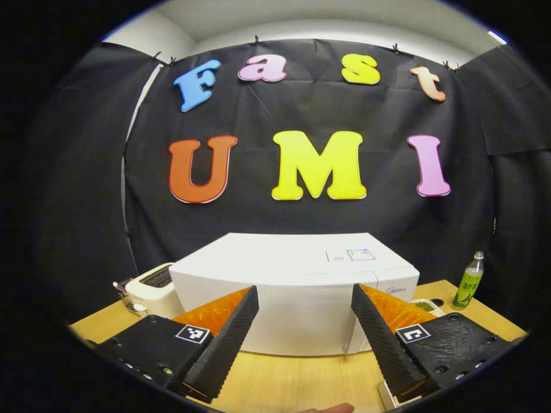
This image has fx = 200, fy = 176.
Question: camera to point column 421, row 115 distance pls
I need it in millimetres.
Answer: 546 millimetres

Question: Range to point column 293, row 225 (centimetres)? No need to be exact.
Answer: 64 centimetres

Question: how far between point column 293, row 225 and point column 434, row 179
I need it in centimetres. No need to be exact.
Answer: 58 centimetres

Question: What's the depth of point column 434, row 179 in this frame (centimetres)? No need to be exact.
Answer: 54 centimetres

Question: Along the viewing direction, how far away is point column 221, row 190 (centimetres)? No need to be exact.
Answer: 68 centimetres

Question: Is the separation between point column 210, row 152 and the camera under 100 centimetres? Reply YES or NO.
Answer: YES

